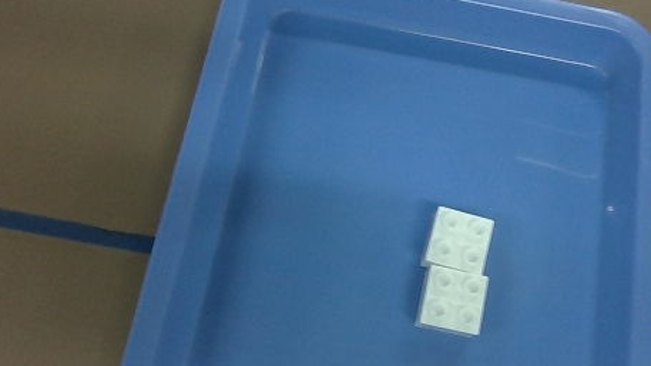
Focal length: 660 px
Edge to edge, the white block at (460, 235) spans 1.3 inches.
